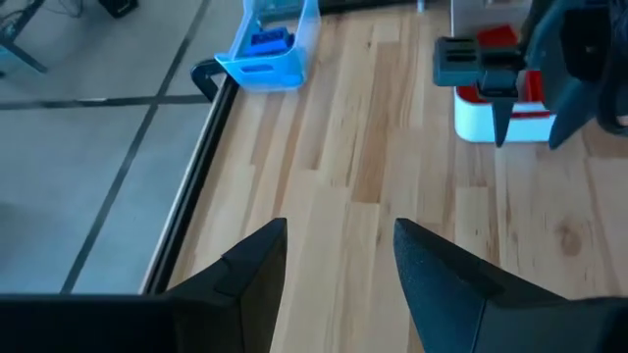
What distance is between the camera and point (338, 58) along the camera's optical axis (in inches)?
20.80

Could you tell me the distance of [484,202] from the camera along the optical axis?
35.9cm

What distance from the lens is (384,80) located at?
47.9cm

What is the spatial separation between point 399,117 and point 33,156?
2.694m

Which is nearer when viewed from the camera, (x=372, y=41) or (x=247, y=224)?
(x=247, y=224)

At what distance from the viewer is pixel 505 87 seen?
0.257 m

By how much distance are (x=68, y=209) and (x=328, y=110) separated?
6.594 feet

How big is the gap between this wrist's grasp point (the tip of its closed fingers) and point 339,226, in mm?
291

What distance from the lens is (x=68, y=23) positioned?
2971 millimetres

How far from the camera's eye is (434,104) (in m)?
0.435

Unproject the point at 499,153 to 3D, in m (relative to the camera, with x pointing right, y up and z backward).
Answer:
(0.220, 0.031, -0.379)

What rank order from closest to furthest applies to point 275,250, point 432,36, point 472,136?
point 275,250 < point 472,136 < point 432,36

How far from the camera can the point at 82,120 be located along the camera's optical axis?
220.1 centimetres

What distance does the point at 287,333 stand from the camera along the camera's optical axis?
35.9cm

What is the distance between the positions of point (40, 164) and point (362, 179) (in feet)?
8.371

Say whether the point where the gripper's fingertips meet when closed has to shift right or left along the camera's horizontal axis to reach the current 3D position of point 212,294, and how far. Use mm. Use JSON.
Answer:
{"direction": "left", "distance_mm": 29}

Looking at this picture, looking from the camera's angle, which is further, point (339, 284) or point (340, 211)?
point (340, 211)

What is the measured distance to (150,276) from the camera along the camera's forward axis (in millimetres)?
428

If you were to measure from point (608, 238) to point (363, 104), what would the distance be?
1.050 ft

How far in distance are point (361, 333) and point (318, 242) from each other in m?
0.114

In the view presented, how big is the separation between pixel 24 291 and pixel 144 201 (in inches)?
30.39

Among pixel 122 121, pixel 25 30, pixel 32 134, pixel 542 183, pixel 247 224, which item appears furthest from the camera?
pixel 25 30

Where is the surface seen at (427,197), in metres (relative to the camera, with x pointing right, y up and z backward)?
(0.133, -0.022, -0.381)

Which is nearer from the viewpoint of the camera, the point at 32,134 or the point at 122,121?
the point at 122,121

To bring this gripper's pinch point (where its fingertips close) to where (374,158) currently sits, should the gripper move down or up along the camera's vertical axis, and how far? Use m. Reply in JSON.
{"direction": "up", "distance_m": 0.047}

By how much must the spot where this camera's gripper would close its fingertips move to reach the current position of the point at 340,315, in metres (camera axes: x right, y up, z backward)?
(0.017, -0.131, -0.242)

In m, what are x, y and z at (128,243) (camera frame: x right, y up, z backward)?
(-0.952, -0.324, -1.594)
